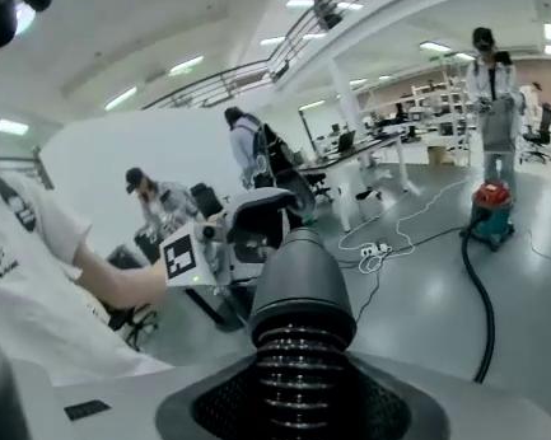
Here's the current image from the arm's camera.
What depth would a depth sensor at the camera report for the point at (383, 137)? Reply in plain English. The photo places the point at (383, 137) at a depth of 6.7 feet.
distance camera the point at (318, 226)
Reply in plain English. The point at (318, 226) is at a depth of 8.2 feet.
Straight-line distance, the point at (318, 226) to the point at (383, 137)? Reply in plain English. The 3D distance between the point at (318, 226) and the point at (383, 137) comes to 4.5 feet.
